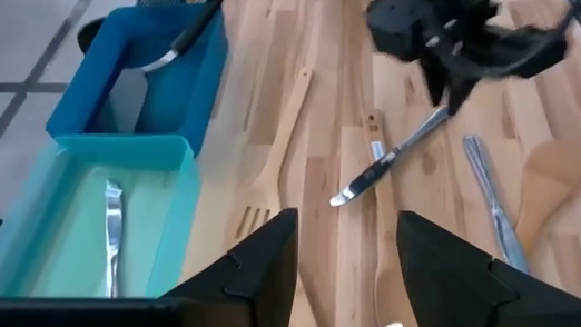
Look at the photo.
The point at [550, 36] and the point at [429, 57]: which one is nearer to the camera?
the point at [550, 36]
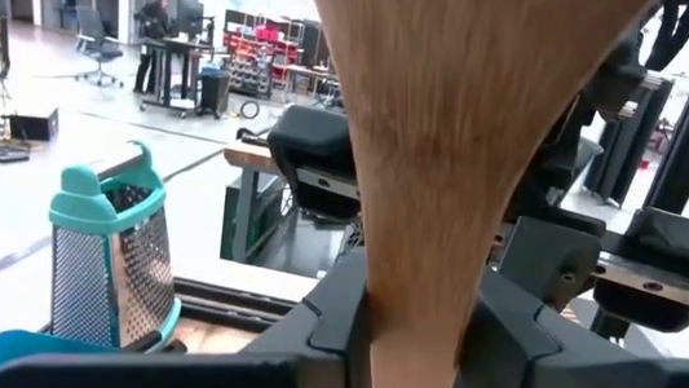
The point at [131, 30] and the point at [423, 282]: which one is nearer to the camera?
the point at [423, 282]
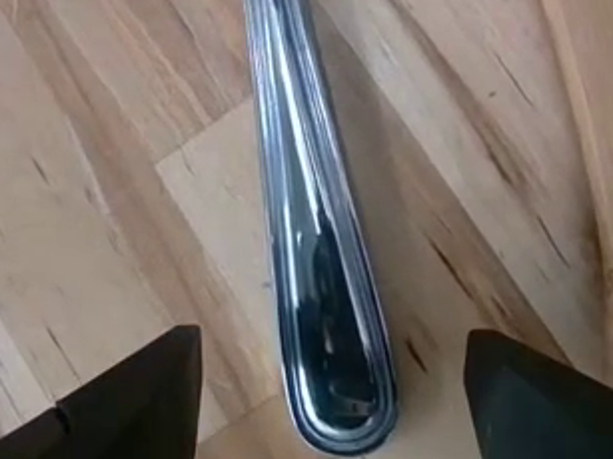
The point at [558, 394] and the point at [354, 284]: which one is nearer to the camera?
the point at [558, 394]
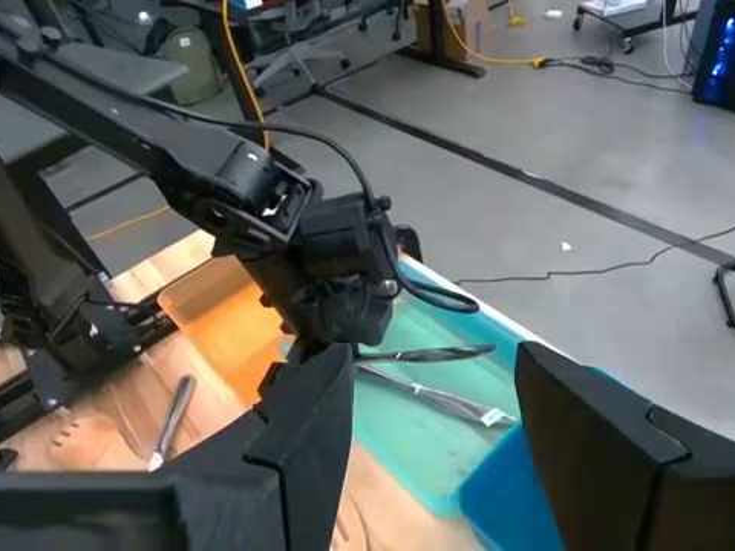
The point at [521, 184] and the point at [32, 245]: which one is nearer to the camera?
the point at [32, 245]
